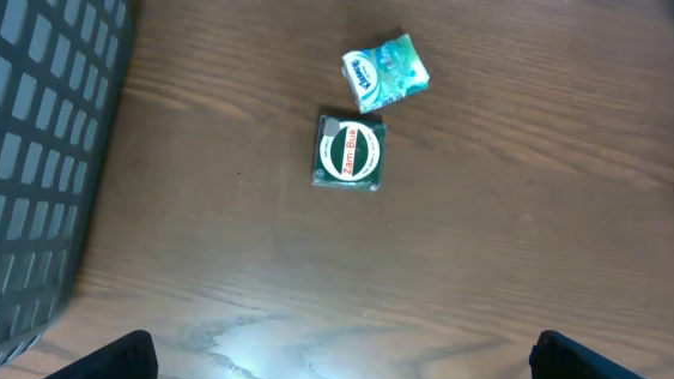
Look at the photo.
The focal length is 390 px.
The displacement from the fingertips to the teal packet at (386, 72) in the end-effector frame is 4.1 cm right, 3.4 cm up and 31.0 cm forward.
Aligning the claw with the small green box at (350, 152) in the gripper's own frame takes 0.8 cm right and 3.4 cm down.
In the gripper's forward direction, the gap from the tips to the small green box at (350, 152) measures 28.1 cm.
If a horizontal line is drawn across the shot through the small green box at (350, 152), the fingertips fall below it.
